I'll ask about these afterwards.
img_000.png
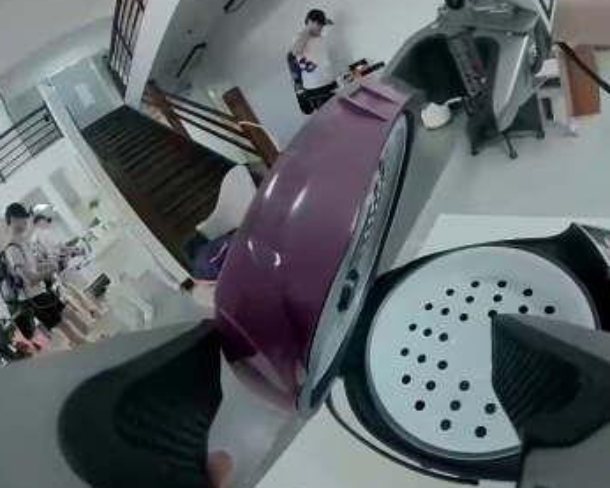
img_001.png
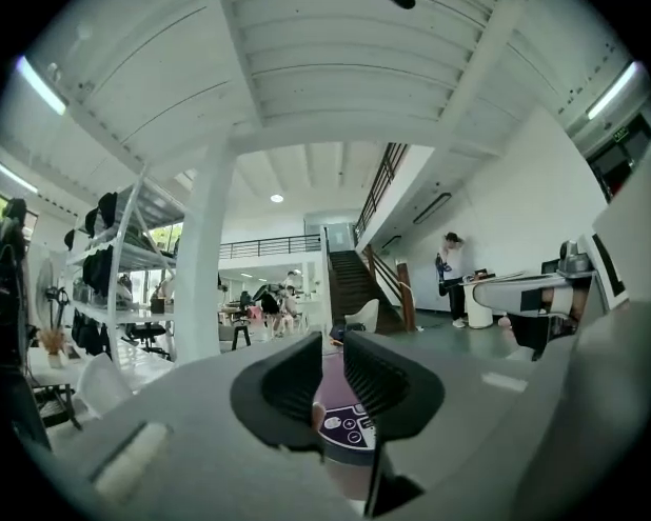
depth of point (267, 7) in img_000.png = 265 cm
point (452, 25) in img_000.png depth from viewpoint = 17 cm
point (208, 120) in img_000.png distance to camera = 320 cm
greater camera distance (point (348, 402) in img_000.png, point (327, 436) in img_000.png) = Point (327, 436) in img_000.png
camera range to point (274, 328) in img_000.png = 9 cm
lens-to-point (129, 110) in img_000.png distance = 446 cm
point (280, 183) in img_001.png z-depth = 612 cm
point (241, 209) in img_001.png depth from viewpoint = 691 cm
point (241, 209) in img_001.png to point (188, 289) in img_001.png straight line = 729 cm
